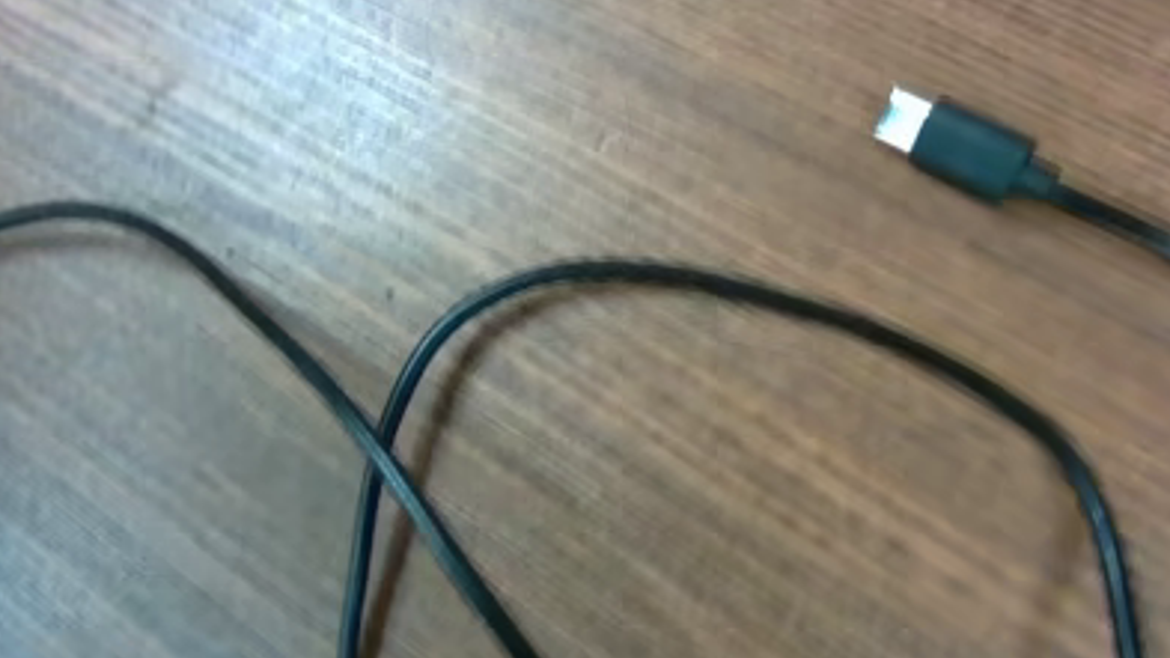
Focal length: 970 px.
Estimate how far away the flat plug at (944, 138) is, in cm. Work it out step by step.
Physical span ≈ 2.8 cm
Opposite edges: (884, 108), (1049, 191)
Apparent span = √((1049 - 884)² + (191 - 108)²) = 185 px
Distance from the camera = focal length × physical span / apparent span = 970 × 2.8 / 185 = 14.7 cm
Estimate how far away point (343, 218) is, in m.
0.179
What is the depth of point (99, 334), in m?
0.191
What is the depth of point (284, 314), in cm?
18.0
